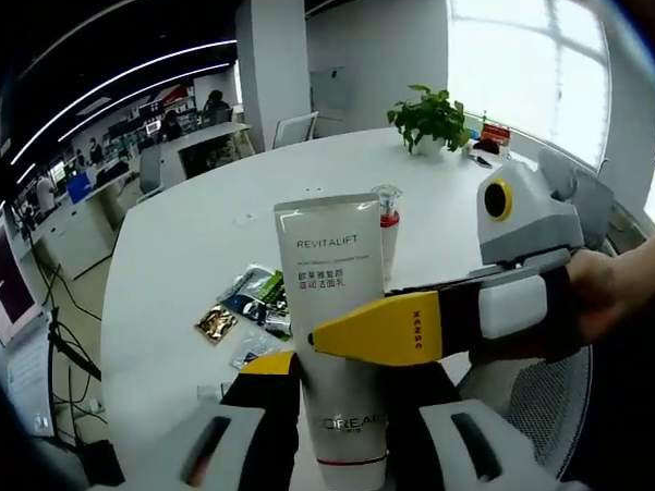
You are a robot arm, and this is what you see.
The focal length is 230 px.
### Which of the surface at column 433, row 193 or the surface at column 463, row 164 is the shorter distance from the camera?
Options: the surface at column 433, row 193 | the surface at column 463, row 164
the surface at column 433, row 193

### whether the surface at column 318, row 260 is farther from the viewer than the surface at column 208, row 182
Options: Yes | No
No

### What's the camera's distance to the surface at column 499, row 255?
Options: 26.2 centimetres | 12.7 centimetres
12.7 centimetres

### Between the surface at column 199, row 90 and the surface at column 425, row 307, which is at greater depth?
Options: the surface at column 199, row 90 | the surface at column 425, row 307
the surface at column 199, row 90

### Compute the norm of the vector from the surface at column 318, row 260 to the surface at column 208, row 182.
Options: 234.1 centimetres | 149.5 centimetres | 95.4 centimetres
95.4 centimetres

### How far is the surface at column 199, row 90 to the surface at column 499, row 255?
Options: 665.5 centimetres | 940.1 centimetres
665.5 centimetres

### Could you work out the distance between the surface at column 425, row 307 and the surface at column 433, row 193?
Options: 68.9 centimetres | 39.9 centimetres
68.9 centimetres

